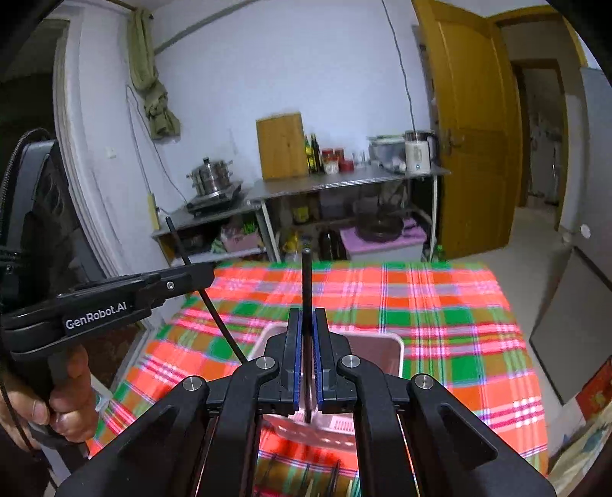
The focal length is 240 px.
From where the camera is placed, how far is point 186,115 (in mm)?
1332

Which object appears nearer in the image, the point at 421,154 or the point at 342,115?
the point at 421,154

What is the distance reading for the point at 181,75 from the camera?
3.797ft

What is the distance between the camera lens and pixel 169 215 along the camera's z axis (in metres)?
1.461

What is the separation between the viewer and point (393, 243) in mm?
1355

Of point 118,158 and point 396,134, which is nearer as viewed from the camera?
point 118,158

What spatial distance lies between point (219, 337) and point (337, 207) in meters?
1.338

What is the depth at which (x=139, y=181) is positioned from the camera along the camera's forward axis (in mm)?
1143

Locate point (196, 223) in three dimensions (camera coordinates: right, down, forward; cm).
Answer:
(-62.0, -19.1, 124.5)

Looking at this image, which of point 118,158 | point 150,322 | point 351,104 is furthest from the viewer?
point 351,104

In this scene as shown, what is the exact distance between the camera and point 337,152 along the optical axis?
148.9 cm

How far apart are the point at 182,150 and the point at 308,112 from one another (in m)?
0.961

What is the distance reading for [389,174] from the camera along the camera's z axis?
121.6 cm

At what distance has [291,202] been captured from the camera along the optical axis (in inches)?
61.79

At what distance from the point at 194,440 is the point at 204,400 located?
0.015 metres

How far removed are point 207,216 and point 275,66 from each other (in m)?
1.126

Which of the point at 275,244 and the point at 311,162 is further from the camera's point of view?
the point at 311,162

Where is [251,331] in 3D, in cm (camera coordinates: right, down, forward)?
(-9.9, 14.3, 42.7)

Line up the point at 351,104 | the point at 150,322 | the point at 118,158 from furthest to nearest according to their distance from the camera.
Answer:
the point at 351,104 → the point at 150,322 → the point at 118,158

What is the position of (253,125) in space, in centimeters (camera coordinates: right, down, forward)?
(-34.6, -90.2, 142.1)

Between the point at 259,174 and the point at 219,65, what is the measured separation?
0.916 metres

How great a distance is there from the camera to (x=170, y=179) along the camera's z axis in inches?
58.23

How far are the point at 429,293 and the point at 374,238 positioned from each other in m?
0.993
